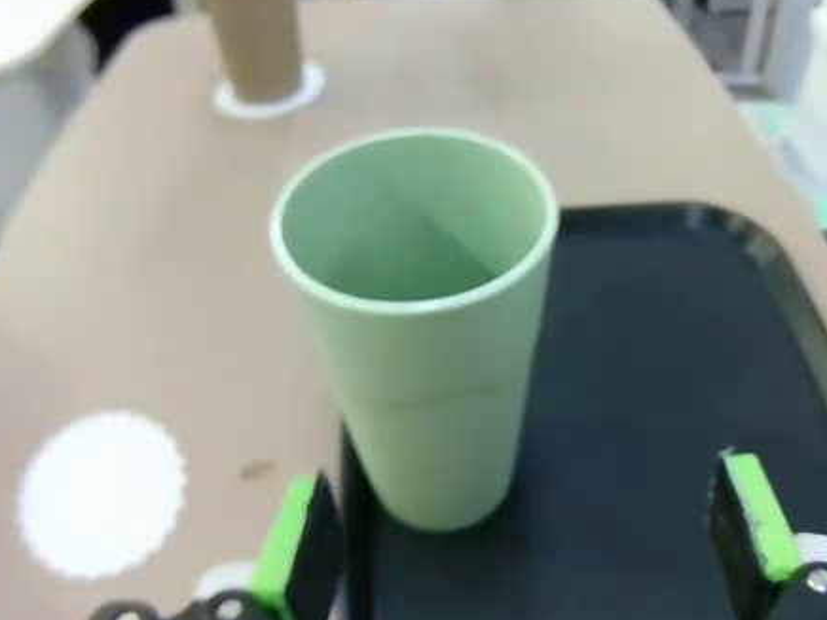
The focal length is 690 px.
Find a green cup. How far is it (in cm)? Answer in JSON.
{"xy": [420, 323], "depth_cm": 18.0}
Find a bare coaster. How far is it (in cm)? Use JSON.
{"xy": [101, 493], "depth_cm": 30.2}
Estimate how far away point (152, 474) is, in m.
0.312
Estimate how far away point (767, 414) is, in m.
0.326
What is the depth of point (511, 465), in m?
0.284
